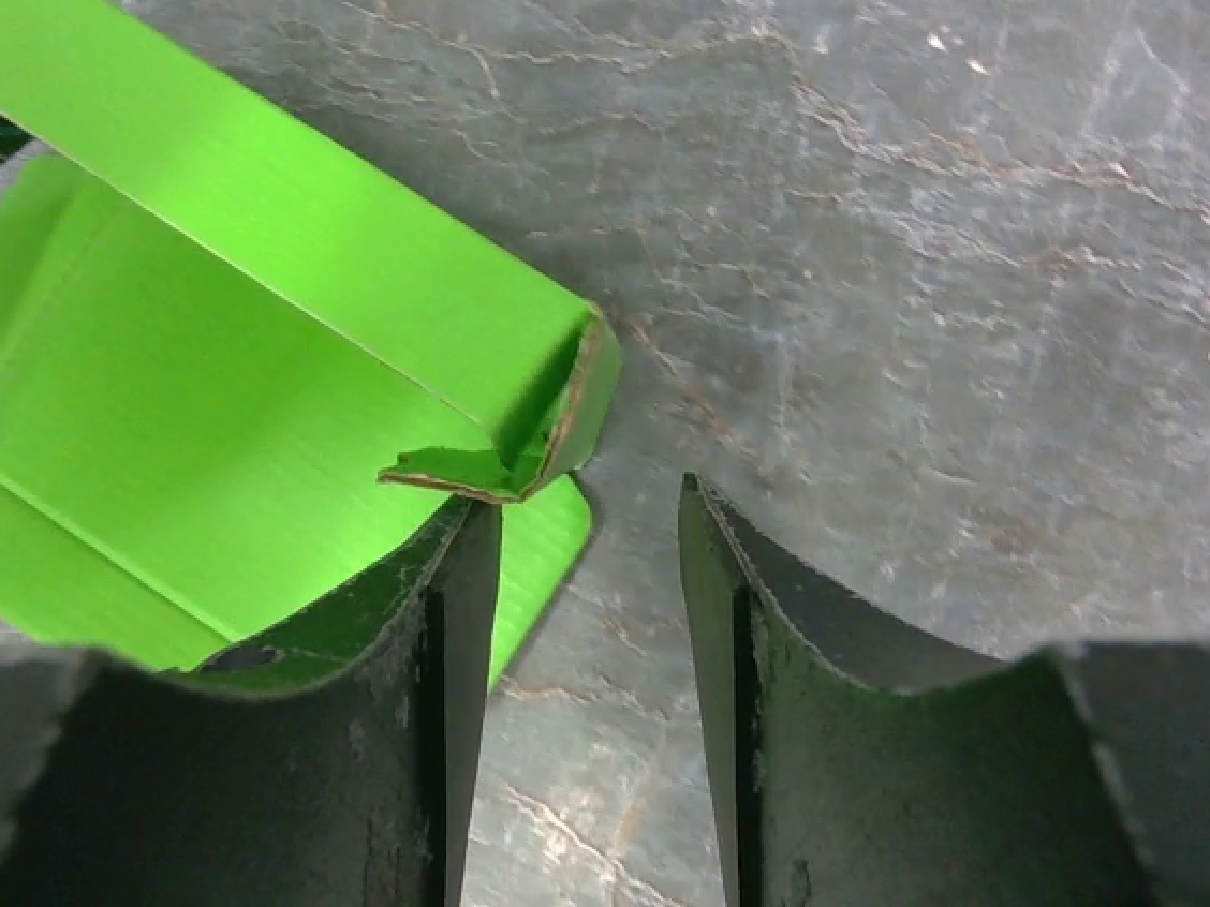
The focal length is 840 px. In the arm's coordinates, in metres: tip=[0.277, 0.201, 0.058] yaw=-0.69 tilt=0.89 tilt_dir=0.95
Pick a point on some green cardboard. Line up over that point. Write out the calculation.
Green cardboard: at (219, 359)
Where the gripper would land: (604, 473)
Gap right in the picture ≈ -0.092 m
Gap up in the picture ≈ 0.028 m
Picture right, in the arm's axes = (cos(yaw), sin(yaw)) = (cos(-0.69), sin(-0.69)) = (0.771, -0.637)
Picture up, in the arm's axes = (-sin(yaw), cos(yaw)) = (0.637, 0.771)
Move = gap right × picture right + gap up × picture up = -0.092 × (0.771, -0.637) + 0.028 × (0.637, 0.771) = (-0.053, 0.080) m
New position = tip + move = (0.277, 0.201) + (-0.053, 0.080) = (0.224, 0.281) m
Length of the move = √((-0.053)² + 0.080²) = 0.096 m
Lined up before the move (within 0.02 m)? 0.096 ≥ 0.02, so no
